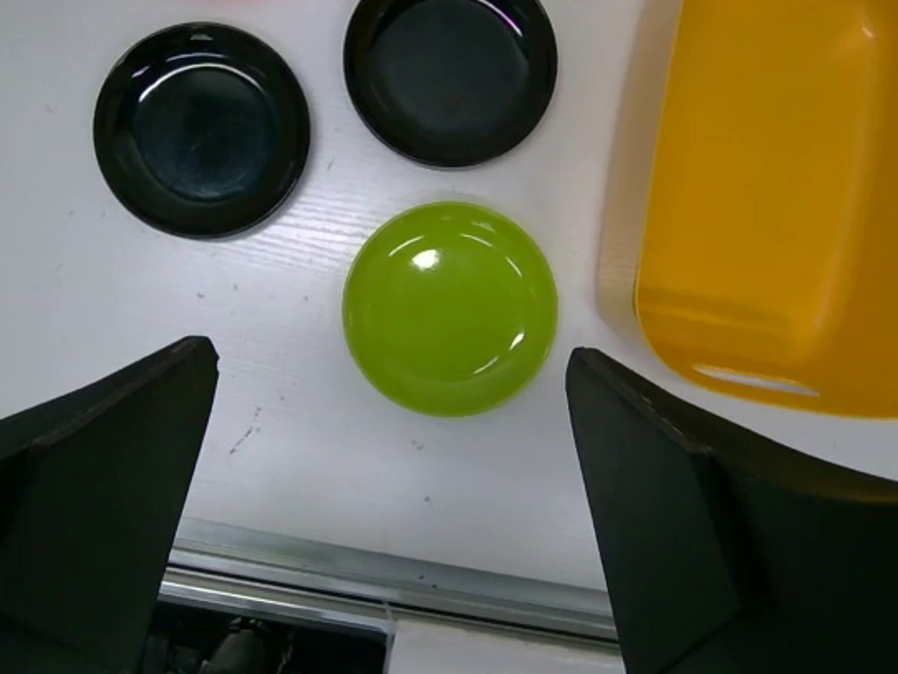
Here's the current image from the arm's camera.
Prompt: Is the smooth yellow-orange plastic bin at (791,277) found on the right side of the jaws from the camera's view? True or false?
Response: true

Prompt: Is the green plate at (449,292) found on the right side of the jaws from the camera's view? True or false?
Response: true

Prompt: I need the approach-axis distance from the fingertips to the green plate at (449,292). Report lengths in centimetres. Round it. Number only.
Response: 21

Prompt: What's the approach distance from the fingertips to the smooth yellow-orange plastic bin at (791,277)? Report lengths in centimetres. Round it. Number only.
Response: 23

